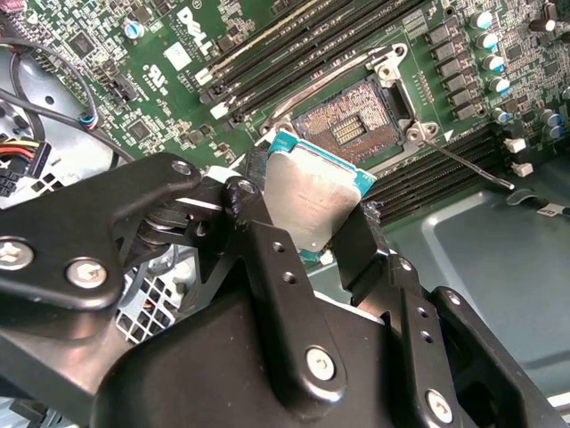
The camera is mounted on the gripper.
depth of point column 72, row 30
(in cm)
Estimated at 20.7 centimetres.
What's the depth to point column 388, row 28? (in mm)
Maybe 201 millimetres.
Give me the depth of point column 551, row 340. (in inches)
6.5 inches.
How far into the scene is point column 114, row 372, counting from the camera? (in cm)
It's about 5.5 centimetres away.
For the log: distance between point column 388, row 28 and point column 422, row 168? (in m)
Around 0.096 metres.
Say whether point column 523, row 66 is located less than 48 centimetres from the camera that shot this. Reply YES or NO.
YES
